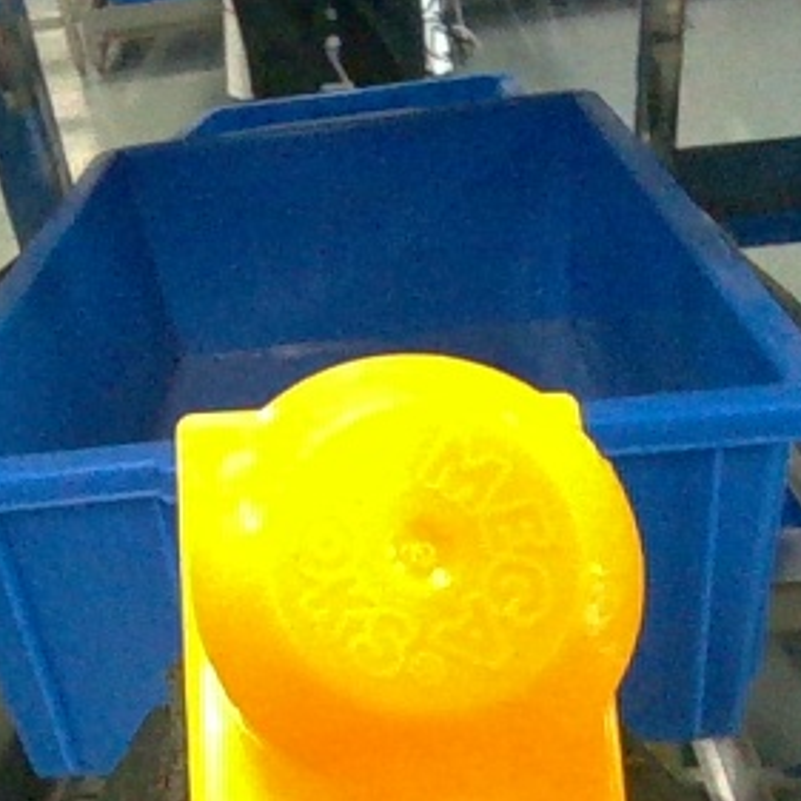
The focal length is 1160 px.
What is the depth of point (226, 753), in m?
0.07
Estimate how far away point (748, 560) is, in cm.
43.7
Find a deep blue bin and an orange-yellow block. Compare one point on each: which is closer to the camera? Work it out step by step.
Deep blue bin: pixel (47, 614), depth ≈ 46.7 cm
Orange-yellow block: pixel (417, 557), depth ≈ 6.8 cm
Depths: 6.8 < 46.7
Answer: orange-yellow block
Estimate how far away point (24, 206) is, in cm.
132.2
